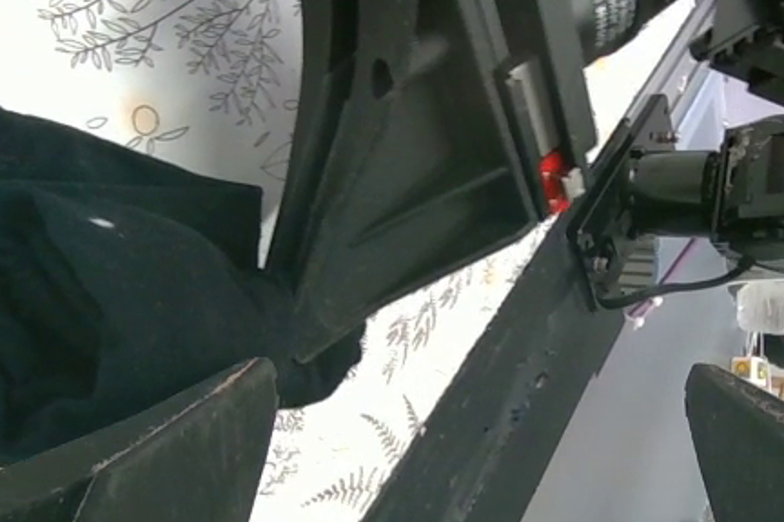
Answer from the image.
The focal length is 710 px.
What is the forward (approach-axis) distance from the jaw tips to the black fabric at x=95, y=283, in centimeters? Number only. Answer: 2.2
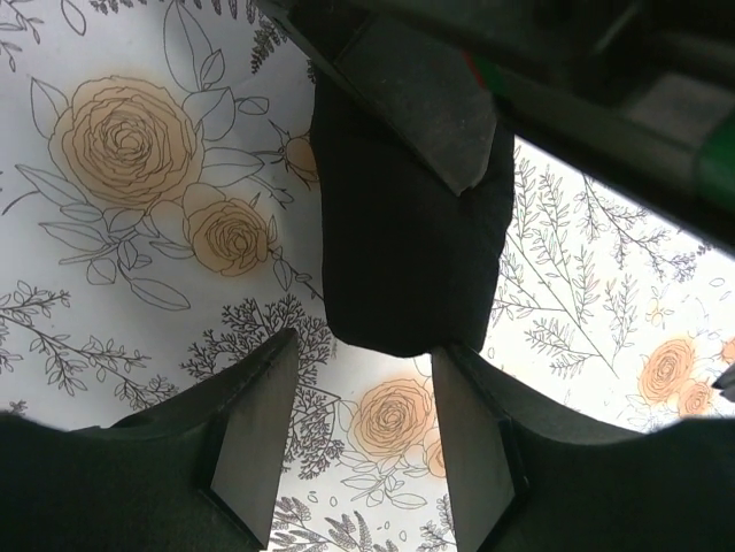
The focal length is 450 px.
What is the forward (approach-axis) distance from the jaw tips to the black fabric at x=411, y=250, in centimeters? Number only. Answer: 1.6
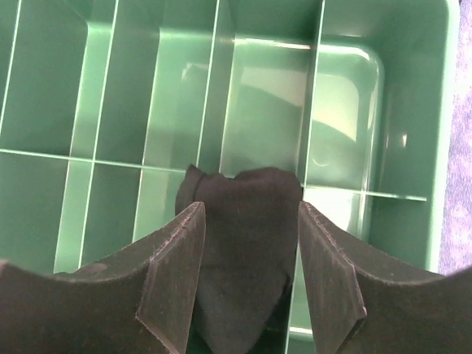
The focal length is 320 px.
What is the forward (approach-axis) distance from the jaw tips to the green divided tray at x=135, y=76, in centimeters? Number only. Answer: 10.9
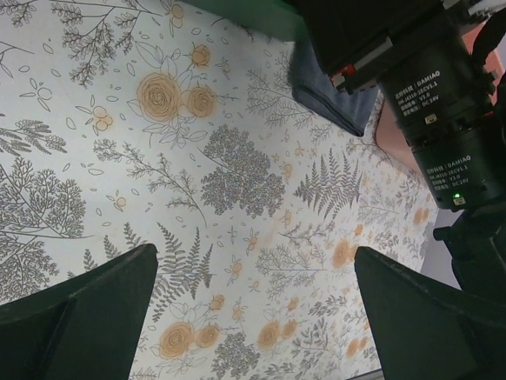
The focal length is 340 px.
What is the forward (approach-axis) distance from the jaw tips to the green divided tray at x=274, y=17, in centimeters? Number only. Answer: 24.1
